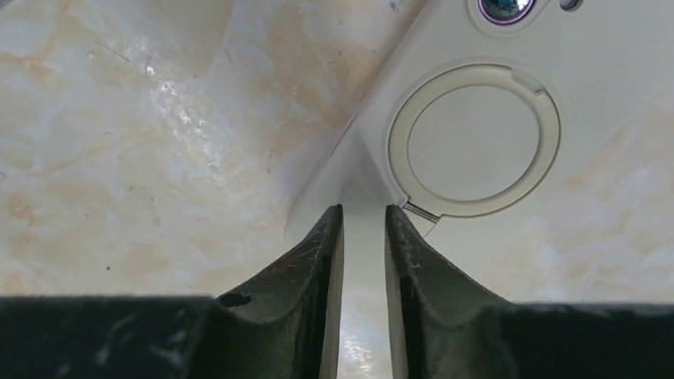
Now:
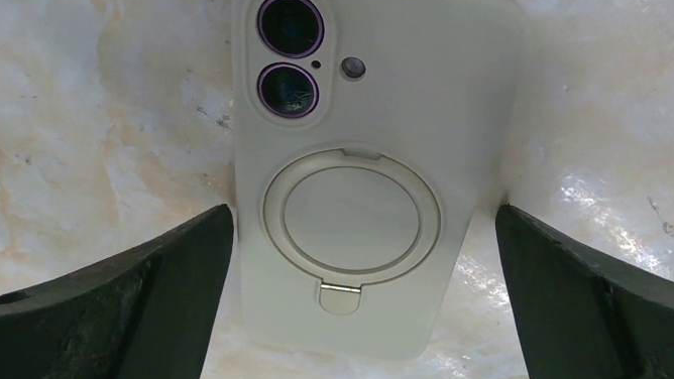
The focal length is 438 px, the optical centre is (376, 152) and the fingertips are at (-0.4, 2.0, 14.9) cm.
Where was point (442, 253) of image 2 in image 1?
[527, 205]
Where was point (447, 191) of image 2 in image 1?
[565, 146]
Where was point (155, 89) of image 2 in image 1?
out of view
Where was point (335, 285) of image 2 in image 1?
[418, 208]
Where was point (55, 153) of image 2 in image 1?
out of view
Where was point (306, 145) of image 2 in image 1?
[486, 54]
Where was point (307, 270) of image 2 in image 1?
[402, 185]
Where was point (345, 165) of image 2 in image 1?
[507, 88]
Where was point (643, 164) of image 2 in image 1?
out of view
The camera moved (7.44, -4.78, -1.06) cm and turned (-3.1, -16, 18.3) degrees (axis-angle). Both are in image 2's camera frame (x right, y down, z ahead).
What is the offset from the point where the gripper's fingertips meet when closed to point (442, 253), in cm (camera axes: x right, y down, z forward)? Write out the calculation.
Same point in image 1: (527, 205)
Lens distortion: small
Without the rotation = (527, 205) rotated by (3.1, 16, -18.3) degrees = (687, 109)
Parallax in x = 687 - 442 = 245 px
Pixels from centre = 687 - 376 = 311 px
Depth = (focal length * move right - pixels from centre * move ahead) / parallax = (438 * 7.44 - 311 * (-1.06)) / 245 = (3258.72 - (-329.66)) / 245 = 3588.38 / 245 = 14.6 cm
Right of the camera = (x - centre x) * depth / focal length = (442 - 376) * 14.6 / 438 = 2.2 cm
Down from the camera = (y - centre y) * depth / focal length = (253 - 152) * 14.6 / 438 = 3.4 cm
Offset = (right, down, depth) - fingertips = (2.2, 3.4, 14.6) - (-0.4, 2.0, 14.9) = (2.6, 1.4, -0.3) cm
Between the fingers? maybe
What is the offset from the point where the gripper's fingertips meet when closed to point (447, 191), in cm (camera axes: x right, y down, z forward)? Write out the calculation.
Same point in image 1: (565, 146)
Lens distortion: small
Without the rotation = (565, 146) rotated by (3.1, 16, -18.3) degrees = (716, 27)
Parallax in x = 716 - 447 = 269 px
Pixels from centre = 716 - 376 = 340 px
Depth = (focal length * move right - pixels from centre * move ahead) / parallax = (438 * 7.44 - 340 * (-1.06)) / 269 = (3258.72 - (-360.4)) / 269 = 3619.12 / 269 = 13.5 cm
Right of the camera = (x - centre x) * depth / focal length = (447 - 376) * 13.5 / 438 = 2.2 cm
Down from the camera = (y - centre y) * depth / focal length = (191 - 152) * 13.5 / 438 = 1.2 cm
Offset = (right, down, depth) - fingertips = (2.2, 1.2, 13.5) - (-0.4, 2.0, 14.9) = (2.6, -0.8, -1.4) cm
Between the fingers? maybe
